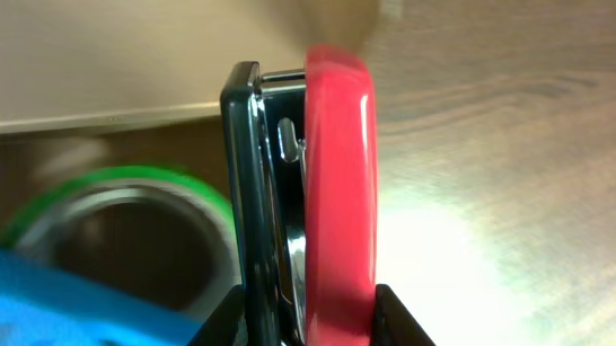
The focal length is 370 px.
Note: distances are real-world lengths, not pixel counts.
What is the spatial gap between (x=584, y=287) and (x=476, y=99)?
0.231 meters

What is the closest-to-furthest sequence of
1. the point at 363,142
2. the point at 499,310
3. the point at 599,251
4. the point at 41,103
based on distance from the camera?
the point at 363,142, the point at 41,103, the point at 499,310, the point at 599,251

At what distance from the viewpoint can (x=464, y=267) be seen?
29.0 centimetres

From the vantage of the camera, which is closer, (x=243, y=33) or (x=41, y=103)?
(x=41, y=103)

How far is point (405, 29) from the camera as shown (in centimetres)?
25.1

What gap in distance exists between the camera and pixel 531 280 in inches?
12.61

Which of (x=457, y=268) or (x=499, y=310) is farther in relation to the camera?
(x=499, y=310)

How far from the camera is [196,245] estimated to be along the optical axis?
0.686 ft

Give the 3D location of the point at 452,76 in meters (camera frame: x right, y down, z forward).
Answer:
(0.108, -0.072, 0.269)

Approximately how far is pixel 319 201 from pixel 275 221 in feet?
0.045

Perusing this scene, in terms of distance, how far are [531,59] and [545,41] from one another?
0.072 ft

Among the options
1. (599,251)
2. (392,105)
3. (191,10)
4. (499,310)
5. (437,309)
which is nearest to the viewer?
(191,10)

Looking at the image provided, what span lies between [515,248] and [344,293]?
0.956 ft

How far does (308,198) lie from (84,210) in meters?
0.164

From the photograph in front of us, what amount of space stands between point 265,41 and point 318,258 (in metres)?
0.175

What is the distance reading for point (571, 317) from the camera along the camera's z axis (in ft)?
1.133

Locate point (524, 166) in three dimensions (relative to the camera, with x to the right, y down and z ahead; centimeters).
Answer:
(18.2, -0.6, 30.4)

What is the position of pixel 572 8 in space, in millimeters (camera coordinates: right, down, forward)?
(228, -142, 308)

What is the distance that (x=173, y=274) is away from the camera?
0.679 feet

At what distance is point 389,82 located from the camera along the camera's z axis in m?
0.251

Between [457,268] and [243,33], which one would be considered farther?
[457,268]

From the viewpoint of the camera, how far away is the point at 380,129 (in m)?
0.251

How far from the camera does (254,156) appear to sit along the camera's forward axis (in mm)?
74
